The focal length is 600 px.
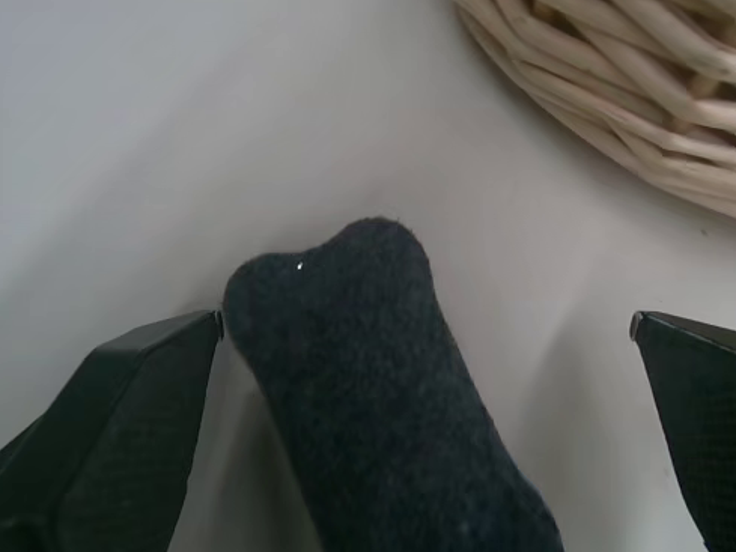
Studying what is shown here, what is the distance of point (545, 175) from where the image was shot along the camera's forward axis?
142mm

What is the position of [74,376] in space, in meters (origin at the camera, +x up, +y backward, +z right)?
(-0.012, -0.069, -0.033)

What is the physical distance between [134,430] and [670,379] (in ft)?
0.25

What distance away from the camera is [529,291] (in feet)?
0.43

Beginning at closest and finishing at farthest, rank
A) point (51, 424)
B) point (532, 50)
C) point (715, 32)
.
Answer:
point (51, 424) → point (715, 32) → point (532, 50)

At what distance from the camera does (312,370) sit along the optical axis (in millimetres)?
96

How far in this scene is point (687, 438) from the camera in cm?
8.4

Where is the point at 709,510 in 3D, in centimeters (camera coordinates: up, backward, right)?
(-3.1, -7.7, 4.6)

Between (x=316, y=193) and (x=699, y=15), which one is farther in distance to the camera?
(x=316, y=193)

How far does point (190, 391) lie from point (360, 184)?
0.229 ft

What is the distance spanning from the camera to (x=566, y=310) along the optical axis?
5.06 inches

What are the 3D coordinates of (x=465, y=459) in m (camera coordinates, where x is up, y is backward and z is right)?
(-0.028, -0.089, 0.015)

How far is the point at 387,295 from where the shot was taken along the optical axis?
0.330ft

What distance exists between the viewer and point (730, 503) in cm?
7.2

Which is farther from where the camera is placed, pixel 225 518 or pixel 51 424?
pixel 225 518

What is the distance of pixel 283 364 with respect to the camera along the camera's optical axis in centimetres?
9.7

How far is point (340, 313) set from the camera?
0.326 ft

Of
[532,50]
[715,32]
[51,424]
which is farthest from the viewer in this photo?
[532,50]

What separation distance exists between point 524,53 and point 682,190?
45mm

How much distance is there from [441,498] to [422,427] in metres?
0.01

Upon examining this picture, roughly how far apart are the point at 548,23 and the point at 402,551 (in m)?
0.10

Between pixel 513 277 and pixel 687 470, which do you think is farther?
pixel 513 277
